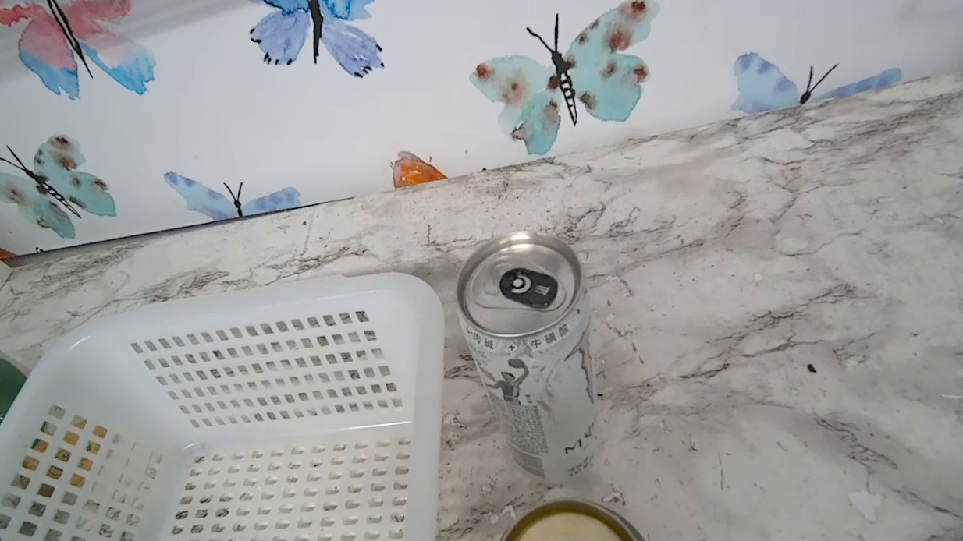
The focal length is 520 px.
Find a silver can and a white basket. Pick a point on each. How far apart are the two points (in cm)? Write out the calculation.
Silver can: at (520, 287), depth ≈ 21.9 cm
White basket: at (214, 456), depth ≈ 38.0 cm
Difference in the image plane ≈ 22.7 cm
Depth difference = 38.0 - 21.9 = 16.1 cm
Total distance = √(difference in the image plane² + depth difference²) = √(22.7² + 16.1²) = 27.8 cm
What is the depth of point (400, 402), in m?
0.348
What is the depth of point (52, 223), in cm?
59.4
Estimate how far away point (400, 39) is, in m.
0.430
